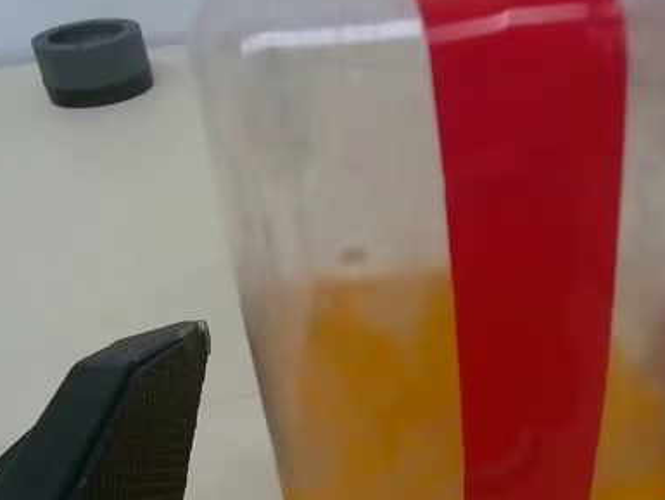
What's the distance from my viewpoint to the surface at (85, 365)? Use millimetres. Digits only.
78
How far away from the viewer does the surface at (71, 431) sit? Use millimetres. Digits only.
66
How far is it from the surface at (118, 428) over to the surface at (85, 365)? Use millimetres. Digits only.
12
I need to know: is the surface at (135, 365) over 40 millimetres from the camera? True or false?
true
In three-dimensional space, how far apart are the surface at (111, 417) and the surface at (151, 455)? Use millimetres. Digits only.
10
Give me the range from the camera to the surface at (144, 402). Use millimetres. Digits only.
77
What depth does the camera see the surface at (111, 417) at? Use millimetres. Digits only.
69
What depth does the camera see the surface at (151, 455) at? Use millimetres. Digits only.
77
